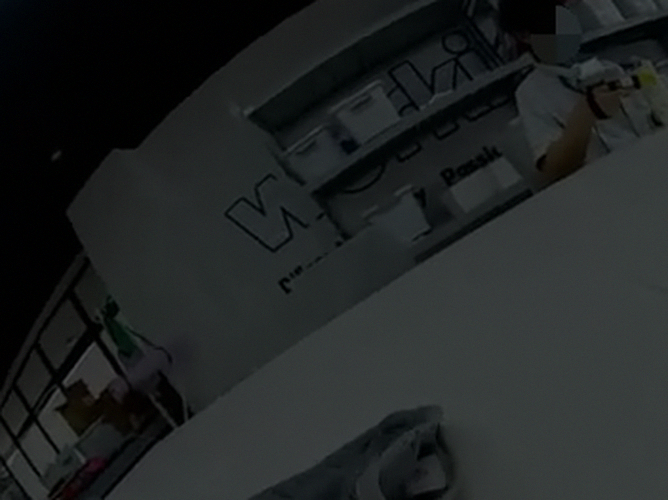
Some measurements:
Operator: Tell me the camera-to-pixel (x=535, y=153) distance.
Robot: The z-distance from the camera to pixel (x=535, y=153) is 109 centimeters.
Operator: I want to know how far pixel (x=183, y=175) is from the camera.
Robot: Measured from the camera, pixel (x=183, y=175) is 279 centimeters away.
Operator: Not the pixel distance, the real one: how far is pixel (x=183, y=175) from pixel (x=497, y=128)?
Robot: A straight line from pixel (x=183, y=175) to pixel (x=497, y=128) would be 220 centimeters long.
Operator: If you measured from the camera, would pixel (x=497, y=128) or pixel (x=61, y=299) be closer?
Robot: Between pixel (x=497, y=128) and pixel (x=61, y=299), the one more in the foreground is pixel (x=497, y=128).
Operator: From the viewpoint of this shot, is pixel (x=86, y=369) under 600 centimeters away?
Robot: Yes
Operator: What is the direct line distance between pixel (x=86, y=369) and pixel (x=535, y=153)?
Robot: The distance of pixel (x=86, y=369) from pixel (x=535, y=153) is about 458 centimeters.
